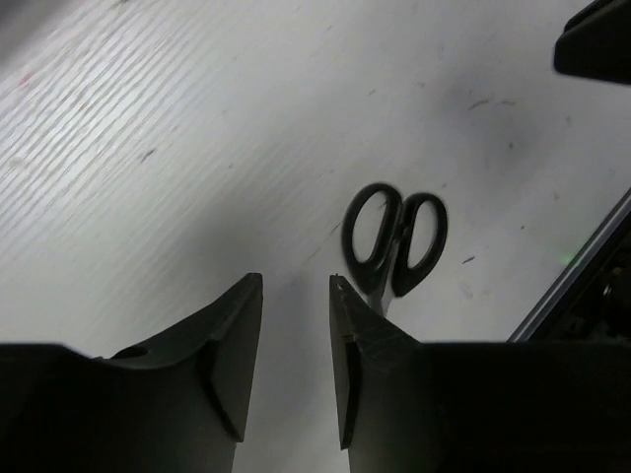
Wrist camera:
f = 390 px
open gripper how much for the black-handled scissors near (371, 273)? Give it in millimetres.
66 millimetres

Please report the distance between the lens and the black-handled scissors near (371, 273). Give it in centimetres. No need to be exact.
21 centimetres

